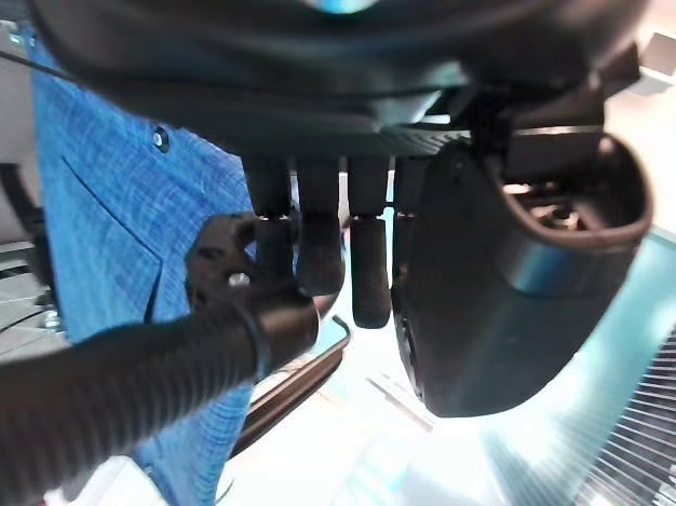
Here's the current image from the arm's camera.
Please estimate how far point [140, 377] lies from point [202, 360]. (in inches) 0.6 in
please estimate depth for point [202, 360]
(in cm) 8.3 cm
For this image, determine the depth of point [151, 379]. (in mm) 72 mm
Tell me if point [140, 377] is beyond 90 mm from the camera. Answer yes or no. no
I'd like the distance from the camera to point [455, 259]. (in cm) 6.2 cm
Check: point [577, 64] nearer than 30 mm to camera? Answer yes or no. no
